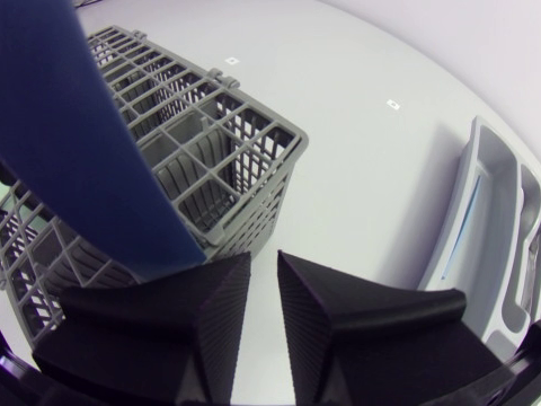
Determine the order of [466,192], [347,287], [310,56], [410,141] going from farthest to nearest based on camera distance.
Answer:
[310,56] > [410,141] > [466,192] > [347,287]

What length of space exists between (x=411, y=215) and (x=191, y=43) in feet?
1.306

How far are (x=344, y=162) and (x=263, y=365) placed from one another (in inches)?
7.90

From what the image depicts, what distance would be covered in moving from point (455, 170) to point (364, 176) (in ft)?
0.478

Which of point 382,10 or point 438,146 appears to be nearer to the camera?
point 438,146

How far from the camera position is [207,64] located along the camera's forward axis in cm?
31.3

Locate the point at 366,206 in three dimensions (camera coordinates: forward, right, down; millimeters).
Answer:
(230, 91, 4)

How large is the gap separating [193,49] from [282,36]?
15.1 cm

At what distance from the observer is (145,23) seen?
386 millimetres

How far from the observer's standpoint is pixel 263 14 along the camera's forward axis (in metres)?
0.414

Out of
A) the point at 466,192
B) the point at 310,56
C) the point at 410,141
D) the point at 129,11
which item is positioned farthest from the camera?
the point at 129,11

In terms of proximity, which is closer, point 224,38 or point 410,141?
point 410,141

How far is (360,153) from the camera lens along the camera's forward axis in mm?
260

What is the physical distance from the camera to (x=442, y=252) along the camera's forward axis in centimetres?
16.5

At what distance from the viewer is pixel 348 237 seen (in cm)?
21.5

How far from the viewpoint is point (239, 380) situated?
156 mm

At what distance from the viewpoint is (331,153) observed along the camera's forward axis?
25.6cm

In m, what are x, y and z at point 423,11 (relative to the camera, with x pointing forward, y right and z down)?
(0.348, 0.321, -0.390)

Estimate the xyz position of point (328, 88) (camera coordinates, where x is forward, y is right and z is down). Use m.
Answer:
(0.307, 0.077, -0.149)

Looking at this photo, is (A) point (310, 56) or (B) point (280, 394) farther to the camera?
(A) point (310, 56)

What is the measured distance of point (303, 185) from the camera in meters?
0.235

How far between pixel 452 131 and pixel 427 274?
10.18 inches
